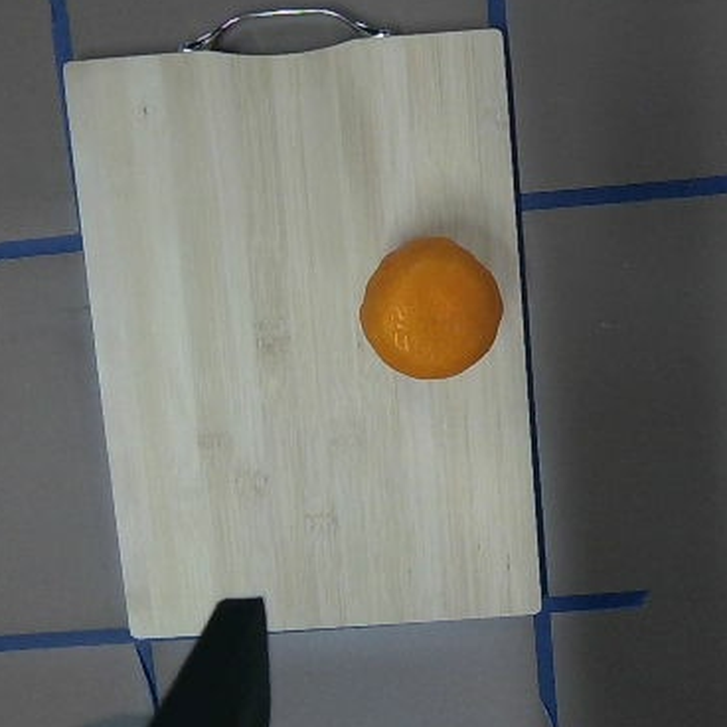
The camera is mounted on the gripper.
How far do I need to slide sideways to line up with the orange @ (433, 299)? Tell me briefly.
Something like 3.1 cm to the left.
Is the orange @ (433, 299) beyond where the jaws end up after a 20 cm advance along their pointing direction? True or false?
True.
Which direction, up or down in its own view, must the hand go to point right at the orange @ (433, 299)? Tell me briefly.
Move up in the image.
